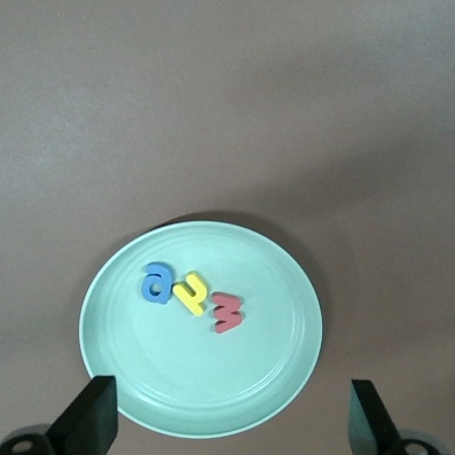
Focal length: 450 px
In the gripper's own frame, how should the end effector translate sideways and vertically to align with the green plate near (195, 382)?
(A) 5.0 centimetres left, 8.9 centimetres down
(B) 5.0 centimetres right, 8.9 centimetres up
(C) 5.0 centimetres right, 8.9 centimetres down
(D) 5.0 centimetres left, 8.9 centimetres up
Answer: (A)
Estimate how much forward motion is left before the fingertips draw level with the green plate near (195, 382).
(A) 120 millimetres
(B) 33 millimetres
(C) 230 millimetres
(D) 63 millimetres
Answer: (C)
